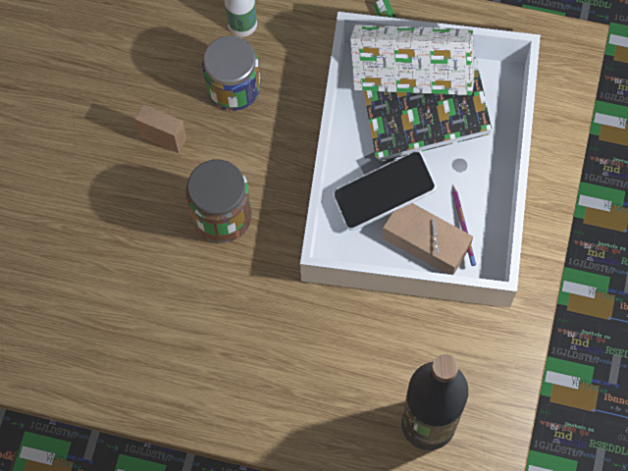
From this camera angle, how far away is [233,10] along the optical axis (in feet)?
6.745

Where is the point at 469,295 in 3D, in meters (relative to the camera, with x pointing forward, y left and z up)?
(1.947, -0.219, -0.085)

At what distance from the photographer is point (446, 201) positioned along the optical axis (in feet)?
6.645

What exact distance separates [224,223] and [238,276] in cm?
9.8

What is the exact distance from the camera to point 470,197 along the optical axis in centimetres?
202.7

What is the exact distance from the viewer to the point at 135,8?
2.147 metres

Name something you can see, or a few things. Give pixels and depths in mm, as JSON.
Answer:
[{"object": "phone", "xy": [385, 190], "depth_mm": 1982}, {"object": "box", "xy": [413, 59], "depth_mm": 1972}]

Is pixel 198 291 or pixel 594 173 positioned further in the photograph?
pixel 594 173

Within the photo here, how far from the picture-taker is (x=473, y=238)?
6.577 feet

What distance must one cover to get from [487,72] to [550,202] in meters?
0.228

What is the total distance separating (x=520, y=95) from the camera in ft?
6.837

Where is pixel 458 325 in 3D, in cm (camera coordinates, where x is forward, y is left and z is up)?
(196.2, -20.5, -12.7)

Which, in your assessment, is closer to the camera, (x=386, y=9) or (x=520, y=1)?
(x=386, y=9)

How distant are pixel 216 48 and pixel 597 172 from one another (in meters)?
1.154

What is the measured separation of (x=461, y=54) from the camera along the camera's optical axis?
1.951m

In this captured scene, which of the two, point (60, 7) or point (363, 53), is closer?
point (363, 53)

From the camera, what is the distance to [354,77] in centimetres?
201.2

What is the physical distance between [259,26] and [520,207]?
0.505m
